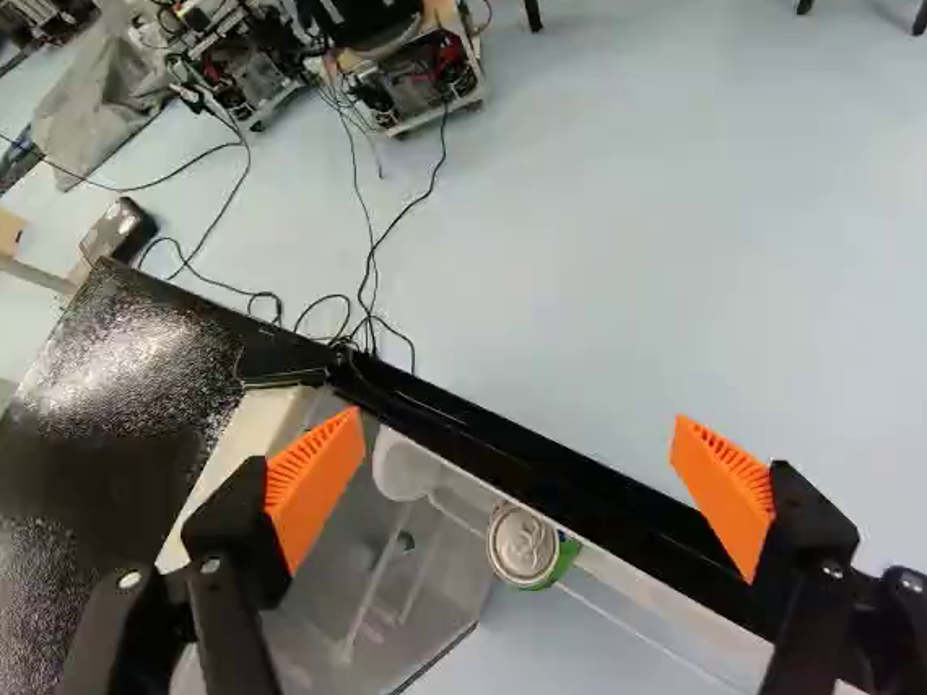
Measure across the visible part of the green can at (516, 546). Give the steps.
True span ≈ 5.9 cm
Edge pixels: (487, 529), (562, 573)
Span in the image = √((562 - 487)² + (573 - 529)²) = 87 px
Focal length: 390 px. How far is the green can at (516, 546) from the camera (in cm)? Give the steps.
Distance from the camera = focal length · true span / span in the image = 390 · 5.9 / 87 = 26.4 cm
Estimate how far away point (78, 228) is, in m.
2.16
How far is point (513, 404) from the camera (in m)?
1.09
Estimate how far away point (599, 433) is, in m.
1.00
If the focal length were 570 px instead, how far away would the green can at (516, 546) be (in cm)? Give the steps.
Distance from the camera = focal length · true span / span in the image = 570 · 5.9 / 87 = 38.7 cm
